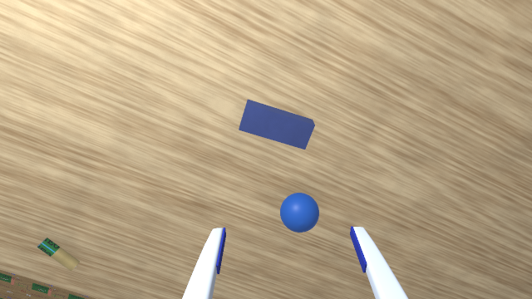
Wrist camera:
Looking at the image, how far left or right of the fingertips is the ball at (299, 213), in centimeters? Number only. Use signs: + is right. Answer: +3.2
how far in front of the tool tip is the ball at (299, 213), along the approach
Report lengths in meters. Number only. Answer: 0.193
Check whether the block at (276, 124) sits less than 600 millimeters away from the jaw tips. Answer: yep
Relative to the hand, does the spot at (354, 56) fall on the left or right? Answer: right
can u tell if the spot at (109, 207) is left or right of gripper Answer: left
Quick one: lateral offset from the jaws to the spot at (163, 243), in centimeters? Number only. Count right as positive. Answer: -18.3
